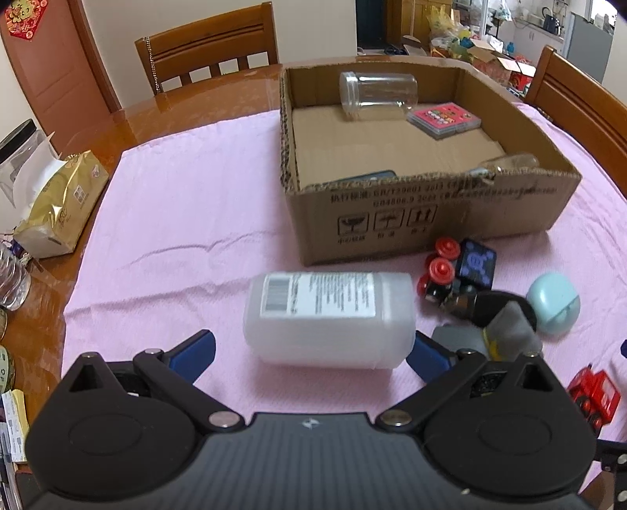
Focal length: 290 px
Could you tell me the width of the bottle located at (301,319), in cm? 4.7 cm
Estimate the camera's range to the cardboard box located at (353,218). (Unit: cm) 18.0 cm
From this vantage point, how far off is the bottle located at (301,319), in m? 0.133 m
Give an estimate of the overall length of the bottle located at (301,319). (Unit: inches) 3.2 in
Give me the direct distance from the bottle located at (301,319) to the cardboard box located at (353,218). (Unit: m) 0.078 m
